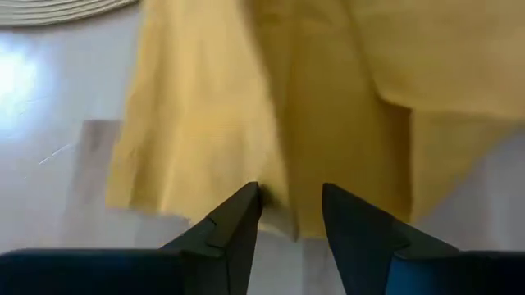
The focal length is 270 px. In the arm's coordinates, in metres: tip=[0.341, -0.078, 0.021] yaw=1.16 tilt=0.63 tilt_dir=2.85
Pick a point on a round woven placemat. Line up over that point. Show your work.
Round woven placemat: at (15, 17)
Where the gripper would land: (288, 198)
Gap right in the image ≈ -0.182 m
Gap up in the image ≈ 0.125 m
Image right, in the arm's axes = (cos(yaw), sin(yaw)) = (cos(1.16), sin(1.16)) = (0.399, 0.917)
Image up, in the arm's axes = (-sin(yaw), cos(yaw)) = (-0.917, 0.399)
Move = gap right × image right + gap up × image up = -0.182 × (0.399, 0.917) + 0.125 × (-0.917, 0.399) = (-0.187, -0.117) m
New position = tip + move = (0.341, -0.078) + (-0.187, -0.117) = (0.154, -0.195) m
Length of the move = √((-0.187)² + (-0.117)²) = 0.221 m
Lined up already (within 0.02 m)? 0.221 ≥ 0.02, so no
